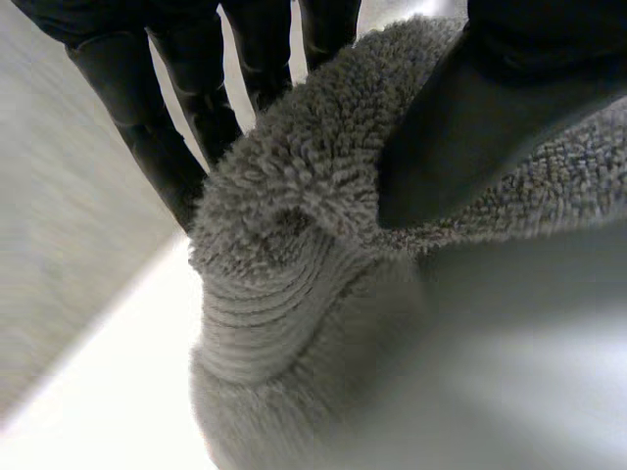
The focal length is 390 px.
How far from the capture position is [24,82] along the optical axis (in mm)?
521

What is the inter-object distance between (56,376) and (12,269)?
0.525 feet

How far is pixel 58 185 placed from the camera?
1.805 ft

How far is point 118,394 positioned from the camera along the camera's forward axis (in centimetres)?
41.1

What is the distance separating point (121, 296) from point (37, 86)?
0.32 m

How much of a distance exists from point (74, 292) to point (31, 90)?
290 mm

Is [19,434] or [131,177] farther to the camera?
[131,177]

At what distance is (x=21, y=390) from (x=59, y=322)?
0.10 m

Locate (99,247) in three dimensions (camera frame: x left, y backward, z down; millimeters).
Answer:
(329, -585, 14)

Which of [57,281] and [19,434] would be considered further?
[57,281]

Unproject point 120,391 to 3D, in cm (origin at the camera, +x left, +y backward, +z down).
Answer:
(21.0, -41.4, 16.6)

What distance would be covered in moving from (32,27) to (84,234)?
29.0cm

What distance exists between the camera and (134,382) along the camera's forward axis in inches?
16.22

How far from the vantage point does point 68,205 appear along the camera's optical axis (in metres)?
0.56

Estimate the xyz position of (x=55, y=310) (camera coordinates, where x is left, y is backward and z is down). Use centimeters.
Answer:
(38.0, -55.9, 10.7)

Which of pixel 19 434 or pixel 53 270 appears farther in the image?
pixel 53 270

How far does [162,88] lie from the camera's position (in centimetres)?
61.5

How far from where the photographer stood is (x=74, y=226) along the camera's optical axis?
1.854 ft

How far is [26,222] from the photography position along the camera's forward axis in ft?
1.75

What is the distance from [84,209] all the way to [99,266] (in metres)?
0.09

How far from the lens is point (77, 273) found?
1.875 feet
